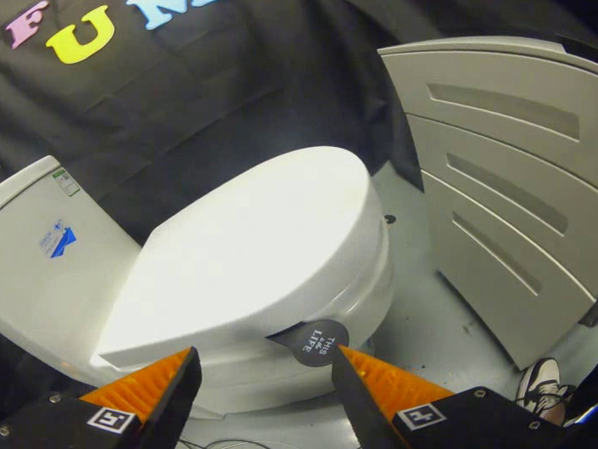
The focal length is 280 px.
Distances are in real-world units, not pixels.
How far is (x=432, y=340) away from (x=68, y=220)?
0.707m

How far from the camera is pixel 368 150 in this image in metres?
1.147

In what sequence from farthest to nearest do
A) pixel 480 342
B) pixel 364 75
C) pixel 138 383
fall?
pixel 364 75
pixel 480 342
pixel 138 383

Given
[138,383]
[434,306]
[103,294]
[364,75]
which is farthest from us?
[364,75]

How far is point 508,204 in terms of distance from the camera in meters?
0.230

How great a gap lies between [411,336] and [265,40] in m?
1.145

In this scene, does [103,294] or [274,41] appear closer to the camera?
[103,294]

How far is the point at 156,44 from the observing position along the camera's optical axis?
28.06 inches

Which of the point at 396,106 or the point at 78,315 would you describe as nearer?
the point at 78,315

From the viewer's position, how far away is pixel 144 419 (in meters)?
0.063

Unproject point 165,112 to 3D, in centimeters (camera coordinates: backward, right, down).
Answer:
(-84.4, -46.5, -47.3)

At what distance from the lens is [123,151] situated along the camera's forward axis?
0.857 meters

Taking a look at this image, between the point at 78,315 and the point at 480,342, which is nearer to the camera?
the point at 78,315

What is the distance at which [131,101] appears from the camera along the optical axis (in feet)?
2.584

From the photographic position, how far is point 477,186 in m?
0.279

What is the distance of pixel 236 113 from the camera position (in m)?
0.914

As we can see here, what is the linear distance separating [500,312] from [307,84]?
1011 millimetres

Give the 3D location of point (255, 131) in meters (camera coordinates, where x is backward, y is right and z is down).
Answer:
(-0.966, -0.152, -0.393)

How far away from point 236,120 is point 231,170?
21.5 cm

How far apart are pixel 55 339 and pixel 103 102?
0.974 meters

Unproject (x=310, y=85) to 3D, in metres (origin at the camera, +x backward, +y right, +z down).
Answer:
(-0.939, 0.058, -0.609)

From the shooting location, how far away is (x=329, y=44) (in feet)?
2.889

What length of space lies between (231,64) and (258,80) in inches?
4.83
